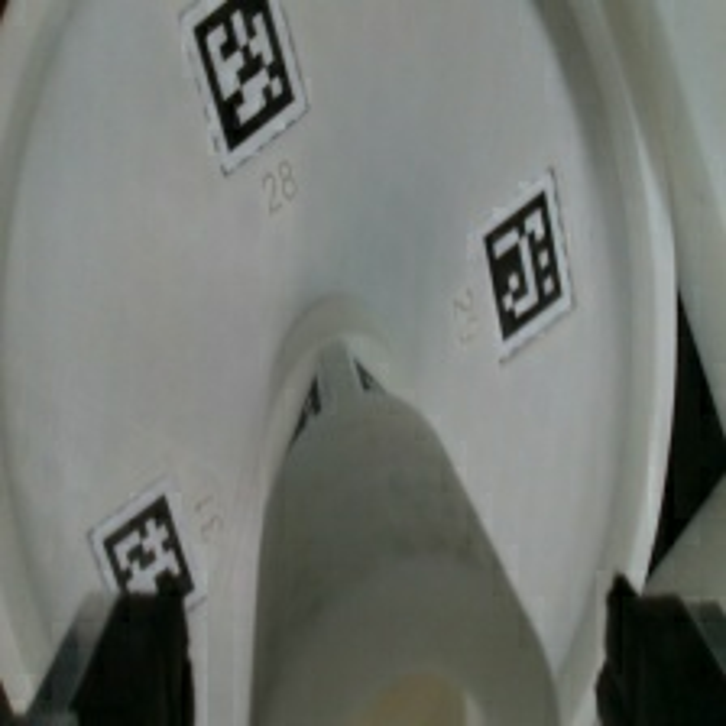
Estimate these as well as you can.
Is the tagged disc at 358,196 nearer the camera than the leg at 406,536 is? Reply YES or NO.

NO

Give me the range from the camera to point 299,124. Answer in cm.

around 14.4 cm

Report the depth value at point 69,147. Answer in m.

around 0.137 m

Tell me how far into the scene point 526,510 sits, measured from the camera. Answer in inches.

around 6.7 in

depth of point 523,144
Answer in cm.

around 15.4 cm

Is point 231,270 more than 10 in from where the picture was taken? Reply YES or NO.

NO

